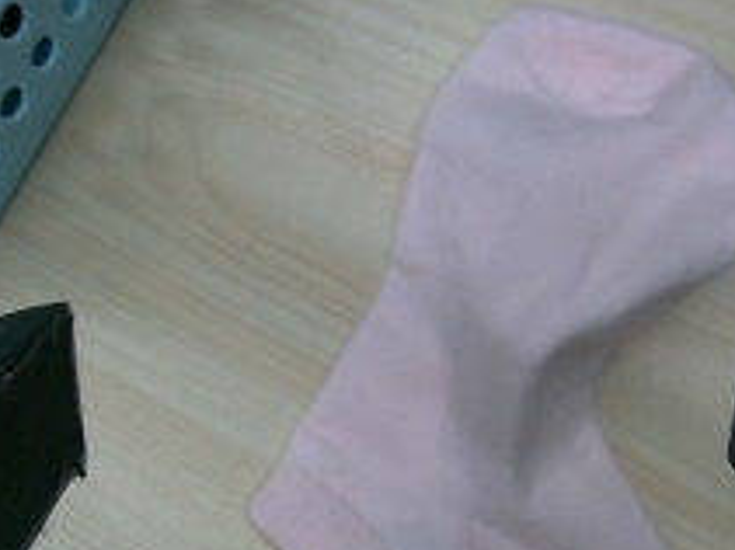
(1) What is the depth value of pixel (175, 175), in centimeters?
Solution: 20.1 cm.
(2) Depth reading at pixel (332, 367), in centimeters?
Solution: 18.9 cm.
(3) Tell me the distance between the camera and pixel (381, 53). Measure in centimeters.
Solution: 20.3 cm.
(4) From the camera, how far is pixel (489, 492), in centimeters?
Solution: 17.9 cm.
(5) Pixel (231, 381) is how far from the camera, in centimeters?
Solution: 19.0 cm.
(6) Quick one: depth of pixel (510, 179), in centimeters?
Solution: 17.9 cm.
(7) please estimate depth for pixel (12, 269)
Measure in centimeters.
Solution: 20.1 cm.
(8) Based on this photo, what's the distance between pixel (381, 53) and pixel (12, 269), in centimeters?
Solution: 11.5 cm.
